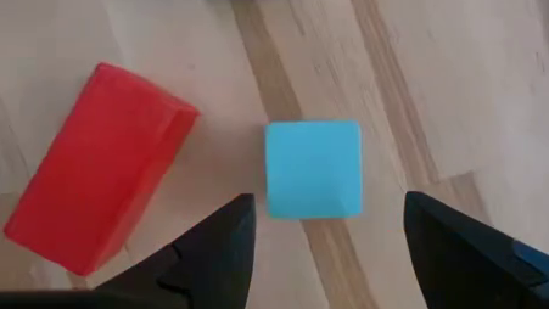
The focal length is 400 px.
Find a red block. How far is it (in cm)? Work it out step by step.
Location: (117, 141)
Endpoints: (51, 259), (152, 82)
Span in pixels = √((152 − 51)² + (259 − 82)²) = 204 px
True span ≈ 6.1 cm
Distance from the camera = focal length × true span / span in pixels = 400 × 6.1 / 204 = 12.0 cm
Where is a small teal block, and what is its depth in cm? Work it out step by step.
Location: (312, 147)
Endpoints: (313, 122), (315, 218)
Span in pixels = √((315 − 313)² + (218 − 122)²) = 96 px
True span ≈ 3.0 cm
Distance from the camera = focal length × true span / span in pixels = 400 × 3.0 / 96 = 12.5 cm
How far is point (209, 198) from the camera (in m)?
0.151
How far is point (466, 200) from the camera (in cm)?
15.9
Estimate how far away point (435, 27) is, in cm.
15.5
